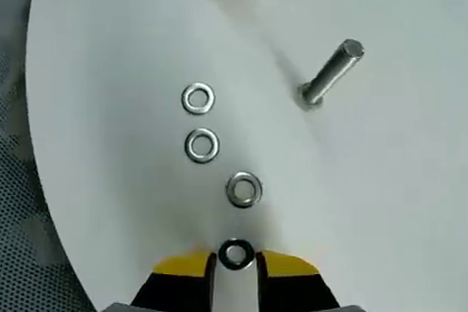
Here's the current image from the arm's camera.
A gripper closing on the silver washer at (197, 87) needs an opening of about 2cm.
